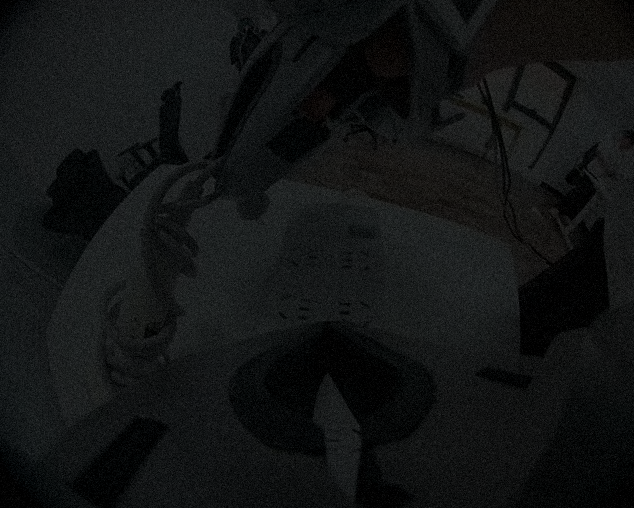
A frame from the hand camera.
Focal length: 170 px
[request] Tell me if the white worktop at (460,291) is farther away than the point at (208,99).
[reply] no
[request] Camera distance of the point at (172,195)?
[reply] 269 millimetres
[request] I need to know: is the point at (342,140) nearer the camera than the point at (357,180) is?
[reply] no
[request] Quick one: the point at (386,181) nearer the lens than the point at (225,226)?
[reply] no
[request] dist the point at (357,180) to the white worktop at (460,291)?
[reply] 1460 millimetres
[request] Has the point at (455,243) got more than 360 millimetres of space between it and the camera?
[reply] no
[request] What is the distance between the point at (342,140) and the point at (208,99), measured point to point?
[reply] 1840 millimetres
